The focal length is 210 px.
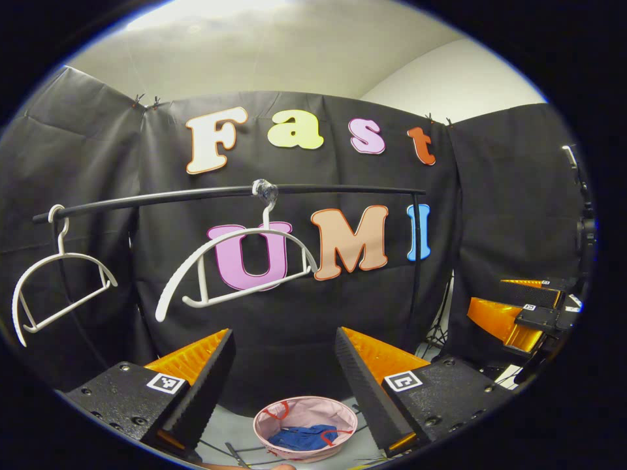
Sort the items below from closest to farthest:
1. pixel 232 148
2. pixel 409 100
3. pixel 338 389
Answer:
pixel 232 148, pixel 338 389, pixel 409 100

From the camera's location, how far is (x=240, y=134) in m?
0.715

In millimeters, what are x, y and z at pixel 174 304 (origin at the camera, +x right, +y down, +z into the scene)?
(-515, 303, 620)

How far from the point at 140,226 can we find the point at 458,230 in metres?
1.473

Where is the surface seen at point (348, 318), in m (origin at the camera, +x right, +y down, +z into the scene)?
(0.162, 0.410, 0.833)

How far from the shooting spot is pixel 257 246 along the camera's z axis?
0.747 meters

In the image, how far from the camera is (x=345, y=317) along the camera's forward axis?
2.721ft

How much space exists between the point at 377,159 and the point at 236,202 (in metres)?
0.659

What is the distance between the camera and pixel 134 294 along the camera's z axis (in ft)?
1.780

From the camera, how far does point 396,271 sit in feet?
2.908

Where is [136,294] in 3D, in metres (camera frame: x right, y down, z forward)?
(-0.668, 0.264, 0.552)

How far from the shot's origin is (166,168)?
639mm

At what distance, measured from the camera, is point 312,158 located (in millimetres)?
792

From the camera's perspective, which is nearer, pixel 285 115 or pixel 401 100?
pixel 285 115

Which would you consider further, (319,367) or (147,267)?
(319,367)

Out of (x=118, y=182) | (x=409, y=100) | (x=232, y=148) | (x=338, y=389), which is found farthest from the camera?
(x=409, y=100)

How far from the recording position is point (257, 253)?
0.747 meters

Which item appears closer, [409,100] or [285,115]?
[285,115]

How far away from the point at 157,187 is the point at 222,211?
0.993 ft

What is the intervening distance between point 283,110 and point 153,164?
61.9 cm

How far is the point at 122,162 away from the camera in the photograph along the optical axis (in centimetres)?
48.9

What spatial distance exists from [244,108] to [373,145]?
615mm

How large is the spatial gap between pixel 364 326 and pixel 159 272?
0.899 m
